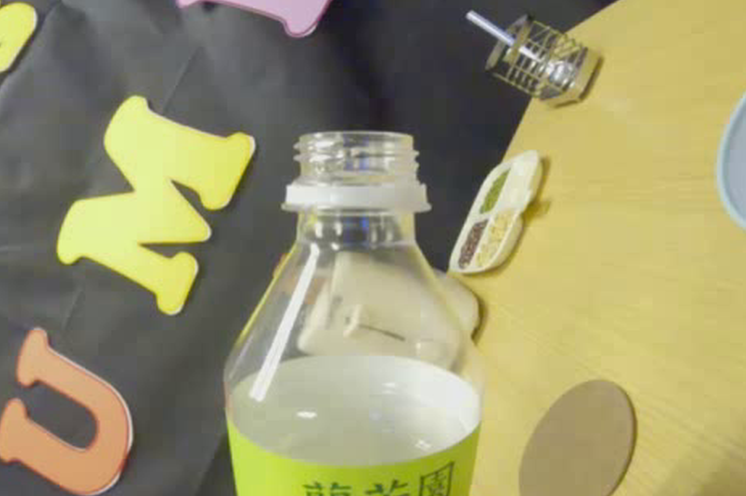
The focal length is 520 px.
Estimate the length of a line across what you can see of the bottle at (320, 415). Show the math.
Real span ≈ 5.4 cm
Opposite edges: (227, 415), (480, 415)
Span in pixels = 480 − 227 = 253 px
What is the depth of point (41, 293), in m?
0.823
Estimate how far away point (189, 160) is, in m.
0.798
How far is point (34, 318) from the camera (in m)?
0.825
